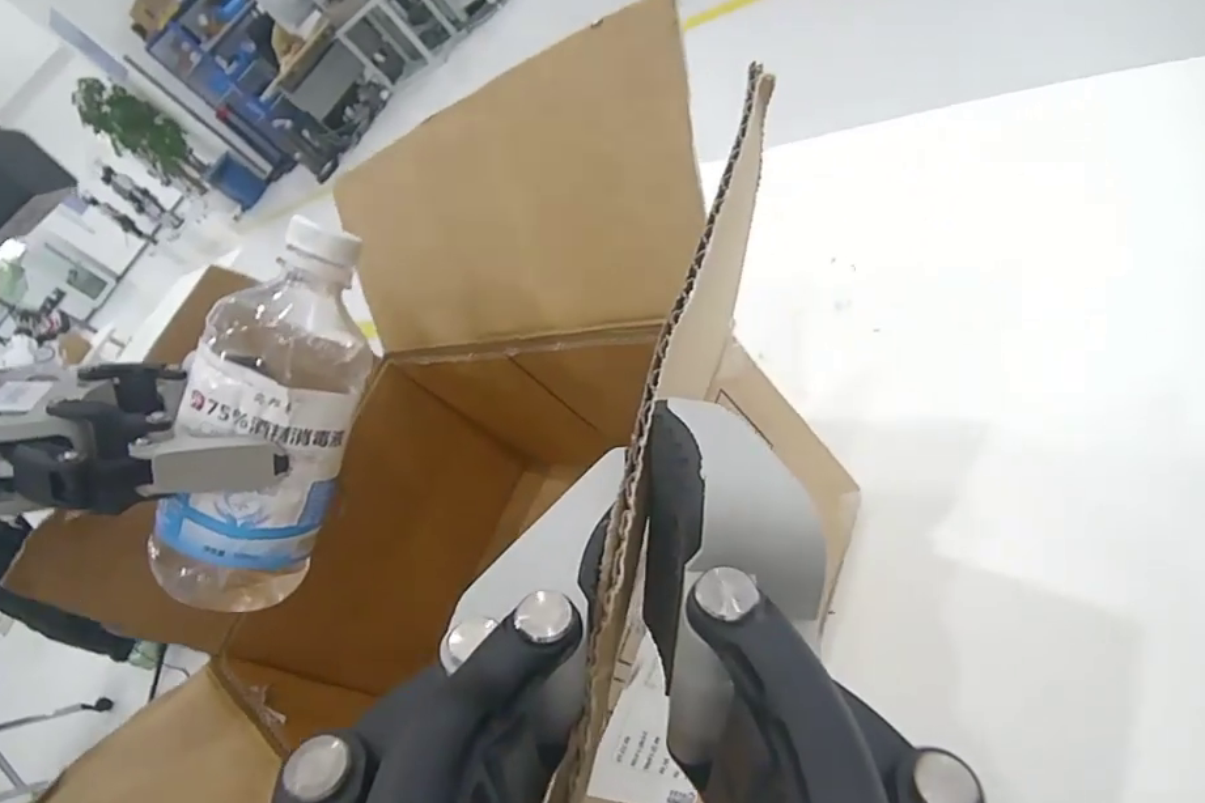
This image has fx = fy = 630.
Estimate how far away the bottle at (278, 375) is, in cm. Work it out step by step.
True span ≈ 18.1 cm
Edge pixels: (206, 608), (324, 230)
Apparent span = sqrt((324 - 206)^2 + (608 - 230)^2) = 396 px
Depth = focal length * true span / apparent span = 630 * 18.1 / 396 = 28.8 cm
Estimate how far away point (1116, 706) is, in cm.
24.5
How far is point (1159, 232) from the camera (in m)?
0.33
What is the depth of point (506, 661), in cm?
8.0
